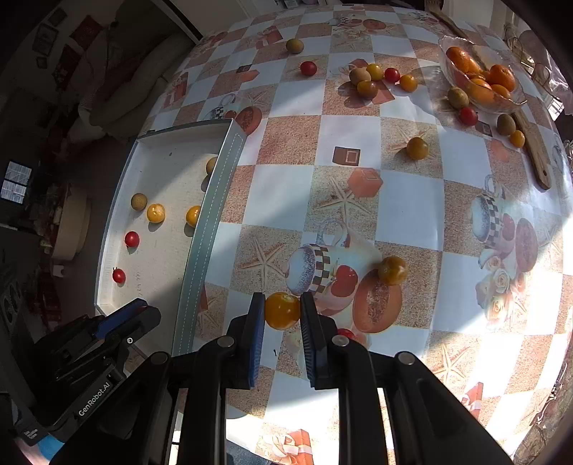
- Judge whether the point at (94, 205) lies more than 620 mm away from the camera. Reply YES or NO.
= YES.
- am i right that the point at (176, 165) is further from camera than the point at (370, 306)
Reply YES or NO.
= YES.
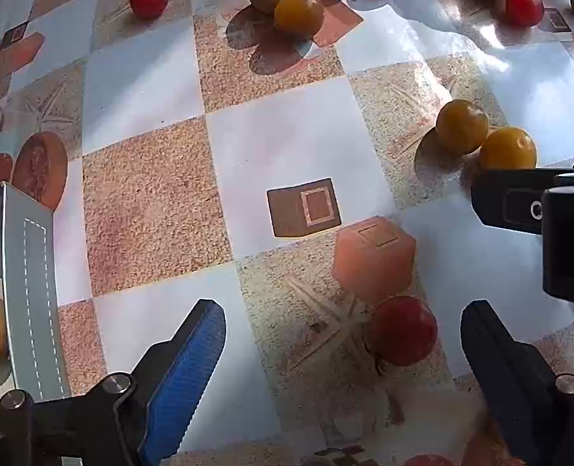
- Judge whether the point at (230, 159) lies more than 300 mm away from the camera. Reply YES or NO.
= NO.
- am i right that the point at (569, 22) is further from camera than the point at (231, 408)
Reply YES or NO.
= YES.
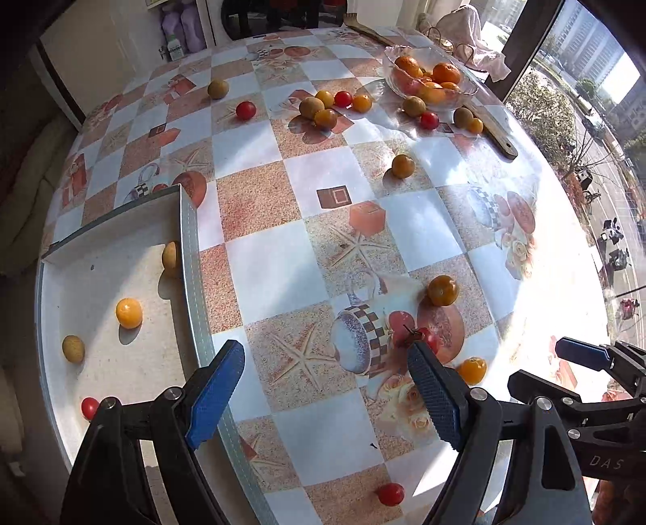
- Judge whether the point at (378, 99) lies more than 590 mm away from the camera. Reply YES or NO.
= NO.
- am i right that the point at (261, 323) is further from camera than the point at (360, 111)
Reply YES or NO.
= NO.
